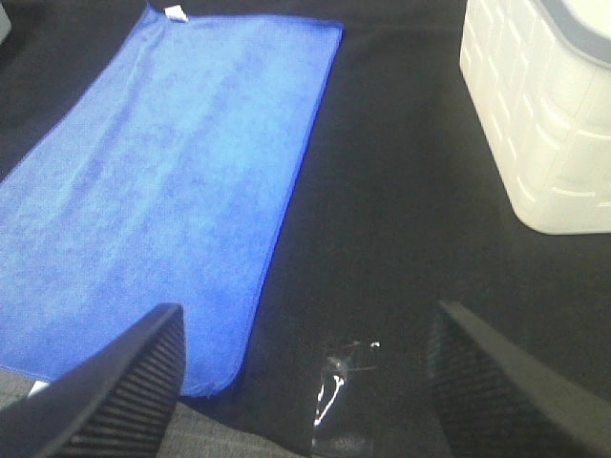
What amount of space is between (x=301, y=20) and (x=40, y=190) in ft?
1.437

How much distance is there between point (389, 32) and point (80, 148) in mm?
454

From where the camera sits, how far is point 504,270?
43.7cm

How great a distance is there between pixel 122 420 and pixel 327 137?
50.6 cm

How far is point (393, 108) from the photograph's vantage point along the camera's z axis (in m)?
0.596

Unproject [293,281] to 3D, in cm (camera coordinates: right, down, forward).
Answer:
(-1.1, 6.5, 44.4)

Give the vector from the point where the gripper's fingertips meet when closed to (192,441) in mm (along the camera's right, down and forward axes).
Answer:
(-86, 142, 244)

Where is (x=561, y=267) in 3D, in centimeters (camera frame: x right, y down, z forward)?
(23.1, 5.0, 43.5)

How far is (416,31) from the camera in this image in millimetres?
702

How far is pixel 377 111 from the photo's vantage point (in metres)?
0.596

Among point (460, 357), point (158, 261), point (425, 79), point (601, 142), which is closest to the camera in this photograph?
point (460, 357)

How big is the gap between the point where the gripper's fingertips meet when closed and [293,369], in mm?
287

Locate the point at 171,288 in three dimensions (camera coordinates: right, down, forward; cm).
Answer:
(-12.5, 7.1, 44.6)

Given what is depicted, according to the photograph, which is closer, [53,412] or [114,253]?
[53,412]

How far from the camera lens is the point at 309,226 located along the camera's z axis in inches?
19.07

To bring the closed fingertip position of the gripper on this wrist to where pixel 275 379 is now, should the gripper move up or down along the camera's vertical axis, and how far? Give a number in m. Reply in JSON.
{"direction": "down", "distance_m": 0.103}

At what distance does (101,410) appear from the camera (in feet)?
0.243

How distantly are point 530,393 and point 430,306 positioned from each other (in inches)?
13.91

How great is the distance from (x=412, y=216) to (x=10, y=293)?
15.54 inches

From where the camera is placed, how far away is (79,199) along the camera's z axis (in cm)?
52.8

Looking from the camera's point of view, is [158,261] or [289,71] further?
[289,71]

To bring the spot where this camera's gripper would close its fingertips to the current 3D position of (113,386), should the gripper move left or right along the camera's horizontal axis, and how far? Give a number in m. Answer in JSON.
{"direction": "left", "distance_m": 0.032}

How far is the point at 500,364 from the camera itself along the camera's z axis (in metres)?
0.086

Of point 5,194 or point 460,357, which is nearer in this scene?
point 460,357

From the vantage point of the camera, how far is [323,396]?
37.6 cm

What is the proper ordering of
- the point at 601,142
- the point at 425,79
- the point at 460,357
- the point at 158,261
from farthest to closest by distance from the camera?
the point at 425,79 → the point at 158,261 → the point at 601,142 → the point at 460,357

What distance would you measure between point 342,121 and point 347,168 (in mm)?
81
